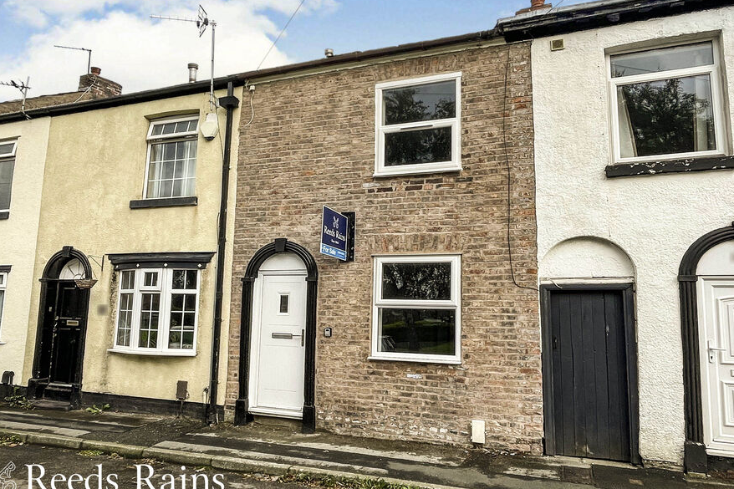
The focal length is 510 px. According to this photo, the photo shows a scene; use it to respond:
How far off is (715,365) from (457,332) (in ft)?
10.1

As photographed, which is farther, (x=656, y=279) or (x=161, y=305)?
(x=161, y=305)

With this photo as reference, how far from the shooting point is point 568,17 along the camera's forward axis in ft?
23.5

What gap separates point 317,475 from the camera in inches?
230

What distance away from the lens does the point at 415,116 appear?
26.5 ft

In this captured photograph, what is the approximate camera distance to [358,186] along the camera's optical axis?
807 cm

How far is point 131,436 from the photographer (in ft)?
24.4

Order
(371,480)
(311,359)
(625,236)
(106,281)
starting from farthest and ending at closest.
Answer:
(106,281) > (311,359) > (625,236) > (371,480)

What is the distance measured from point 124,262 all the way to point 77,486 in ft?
15.5

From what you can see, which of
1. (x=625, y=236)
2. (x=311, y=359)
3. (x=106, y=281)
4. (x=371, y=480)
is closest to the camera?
(x=371, y=480)

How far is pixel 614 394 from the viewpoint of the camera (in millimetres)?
6554

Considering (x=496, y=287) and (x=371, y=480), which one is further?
(x=496, y=287)

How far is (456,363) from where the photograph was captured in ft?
23.2

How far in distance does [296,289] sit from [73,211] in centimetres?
525

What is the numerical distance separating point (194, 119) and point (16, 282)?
5.05m

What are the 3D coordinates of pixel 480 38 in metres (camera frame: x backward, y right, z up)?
(-7.62, 1.67, 3.03)

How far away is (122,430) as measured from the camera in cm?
780

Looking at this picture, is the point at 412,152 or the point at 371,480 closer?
the point at 371,480

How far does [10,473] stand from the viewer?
5.99 meters

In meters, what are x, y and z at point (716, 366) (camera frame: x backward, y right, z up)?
(-6.14, 4.14, -1.45)

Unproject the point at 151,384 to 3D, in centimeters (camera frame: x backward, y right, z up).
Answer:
(-888, -376, -244)

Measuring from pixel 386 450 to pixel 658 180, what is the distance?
16.3 feet

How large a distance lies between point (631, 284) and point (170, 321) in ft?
23.8
